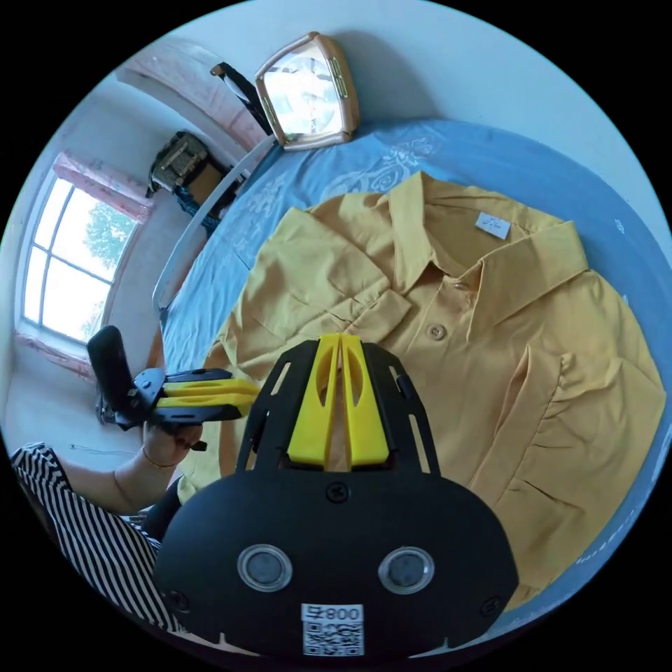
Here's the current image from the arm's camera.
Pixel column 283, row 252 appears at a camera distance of 10.2 inches.
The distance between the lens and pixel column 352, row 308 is 7.7 inches.
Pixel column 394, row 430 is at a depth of 2.6 inches.
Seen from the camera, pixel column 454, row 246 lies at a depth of 6.4 inches.
